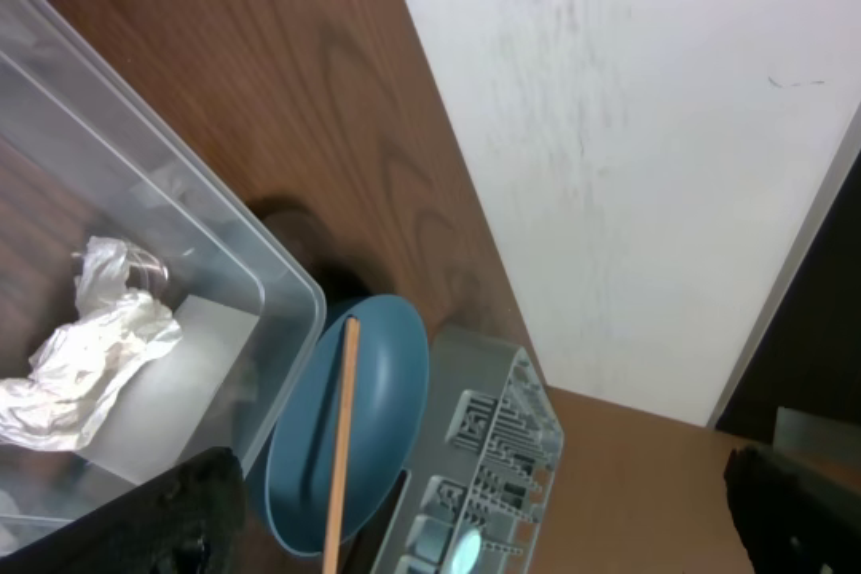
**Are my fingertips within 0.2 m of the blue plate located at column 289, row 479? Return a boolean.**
false

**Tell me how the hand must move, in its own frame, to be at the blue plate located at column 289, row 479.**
left: 0.152 m, down: 0.242 m, forward: 0.228 m

